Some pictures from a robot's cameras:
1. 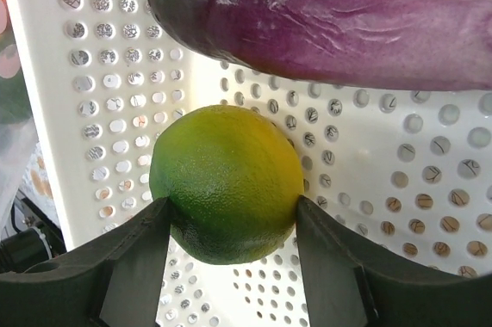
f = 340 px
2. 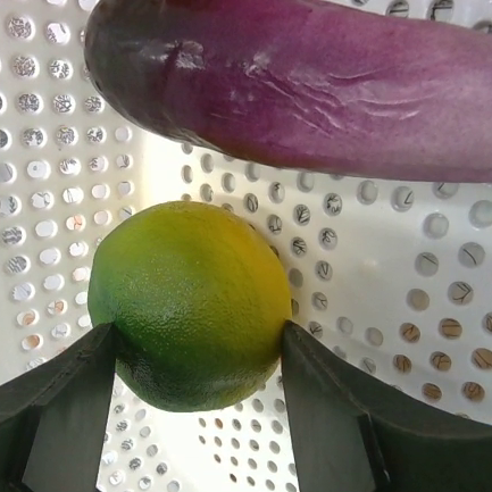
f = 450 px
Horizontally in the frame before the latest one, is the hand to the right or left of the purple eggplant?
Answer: Left
